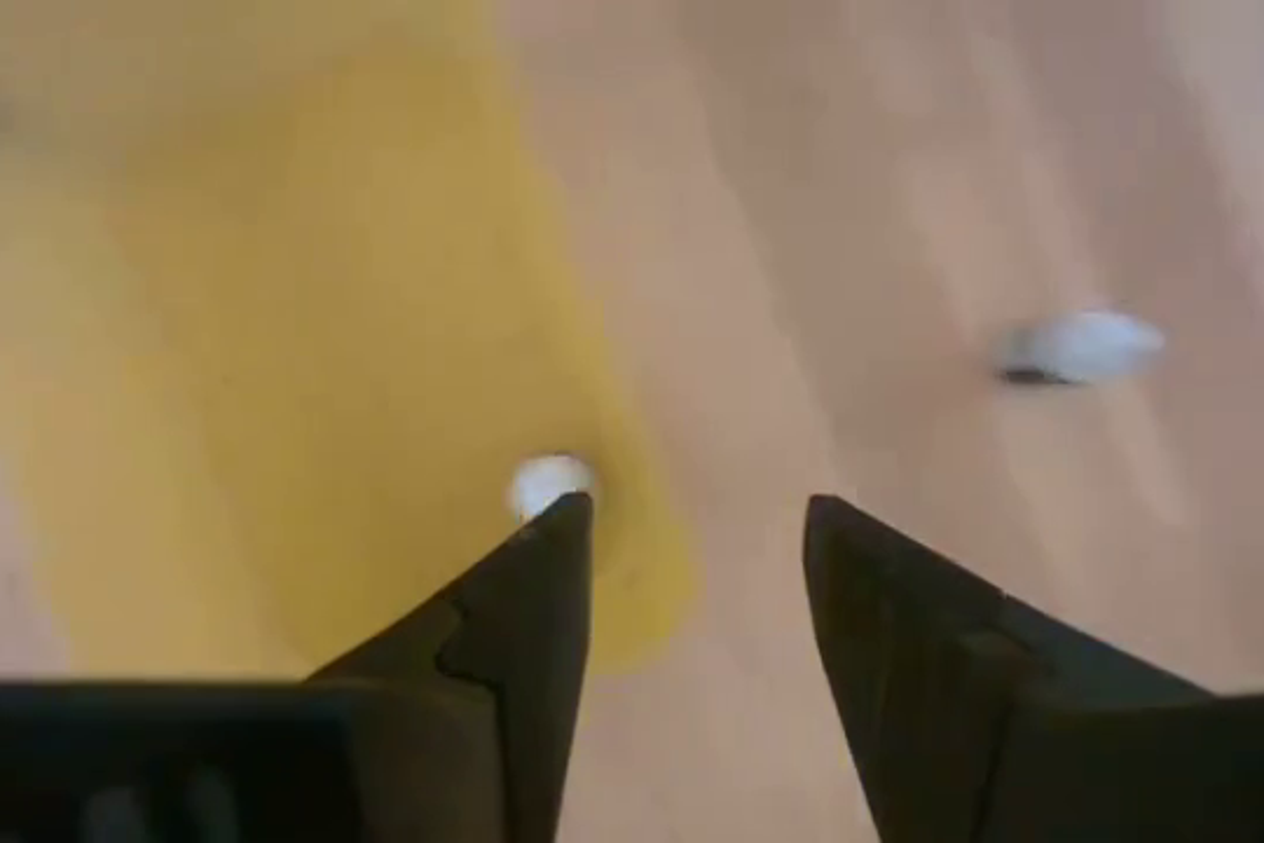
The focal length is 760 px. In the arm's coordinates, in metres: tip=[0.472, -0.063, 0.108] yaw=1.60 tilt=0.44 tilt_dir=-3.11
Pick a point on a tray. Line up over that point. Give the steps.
Tray: at (284, 352)
Going straight down, the gripper lands at: (667, 517)
Error right in the picture ≈ -0.112 m
Error up in the picture ≈ 0.046 m
Picture right, in the arm's axes = (cos(yaw), sin(yaw)) = (cos(1.60), sin(1.60)) = (-0.029, 1.000)
Picture up, in the arm's axes = (-sin(yaw), cos(yaw)) = (-1.000, -0.029)
Move = error right · picture right + error up · picture up = -0.112 · (-0.029, 1.000) + 0.046 · (-1.000, -0.029) = (-0.043, -0.113) m
Target = tip + move = (0.472, -0.063) + (-0.043, -0.113) = (0.429, -0.176) m
Length of the move = √((-0.043)² + (-0.113)²) = 0.121 m
Already lined up (within 0.02 m)? 0.121 ≥ 0.02, so no
